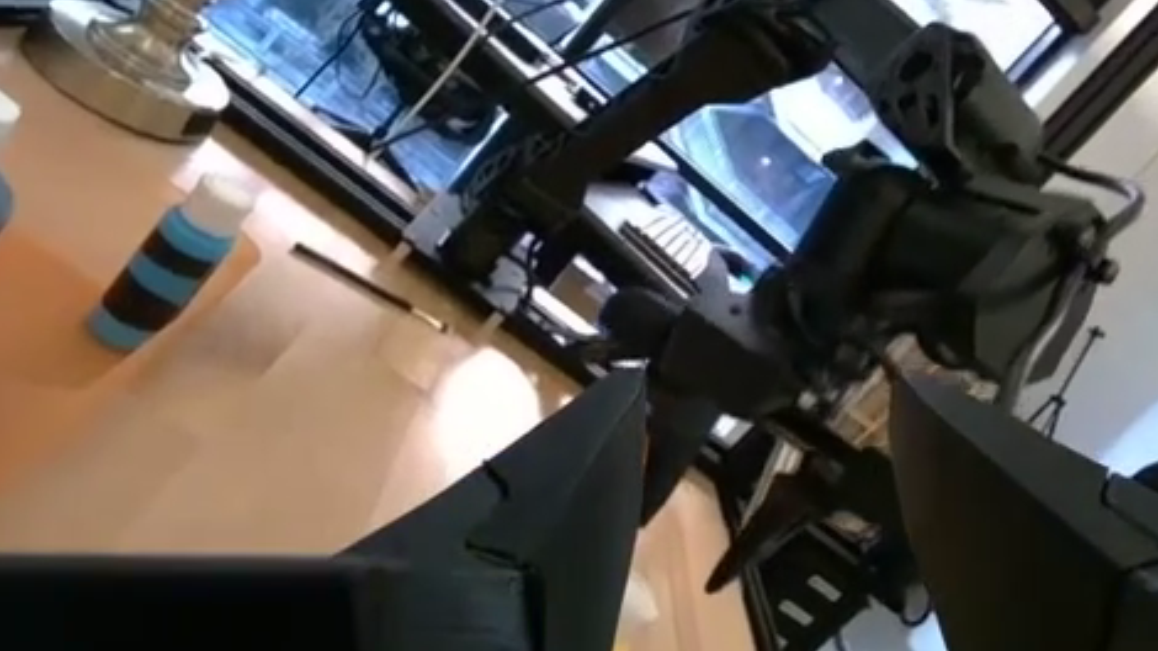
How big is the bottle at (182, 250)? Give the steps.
True span ≈ 10.5 cm
Endpoints: (107, 344), (237, 183)
Span in pixels = √((237 − 107)² + (344 − 183)²) = 207 px
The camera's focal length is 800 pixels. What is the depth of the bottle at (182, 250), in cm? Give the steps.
Depth = focal length × true span / span in pixels = 800 × 10.5 / 207 = 40.6 cm
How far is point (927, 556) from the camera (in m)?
0.09
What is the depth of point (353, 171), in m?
0.77
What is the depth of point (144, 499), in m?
0.35
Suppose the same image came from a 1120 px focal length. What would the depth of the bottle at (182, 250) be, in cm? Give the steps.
Depth = focal length × true span / span in pixels = 1120 × 10.5 / 207 = 56.8 cm
